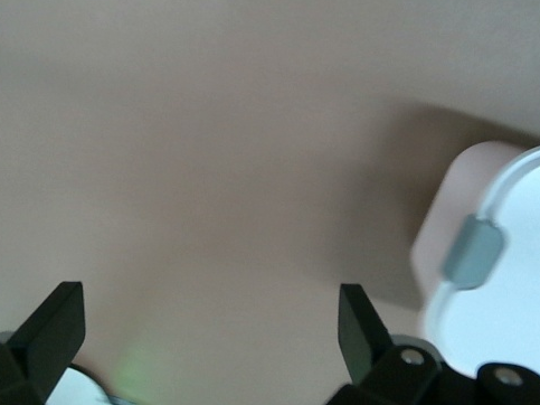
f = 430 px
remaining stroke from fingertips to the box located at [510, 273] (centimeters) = 21.0
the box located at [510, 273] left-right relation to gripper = right
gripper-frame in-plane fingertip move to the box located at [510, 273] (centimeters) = right 25.1 / down 7.2
